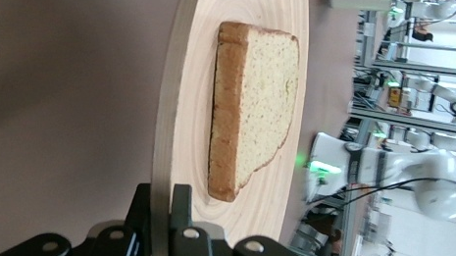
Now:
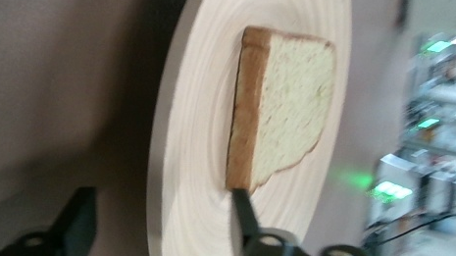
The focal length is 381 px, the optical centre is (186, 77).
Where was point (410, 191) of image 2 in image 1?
[339, 169]
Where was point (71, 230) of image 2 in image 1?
on the gripper
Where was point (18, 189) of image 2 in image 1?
out of view
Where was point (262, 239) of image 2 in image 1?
on the gripper
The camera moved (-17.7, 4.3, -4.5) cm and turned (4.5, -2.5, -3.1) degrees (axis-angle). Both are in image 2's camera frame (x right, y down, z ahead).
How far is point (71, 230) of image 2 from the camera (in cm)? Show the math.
Same point in image 1: it moves with the camera, so can't triangulate
Estimated depth ≈ 12.6 cm
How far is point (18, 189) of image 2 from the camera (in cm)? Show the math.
Same point in image 1: out of view, so can't triangulate
Estimated depth ≈ 15.0 cm
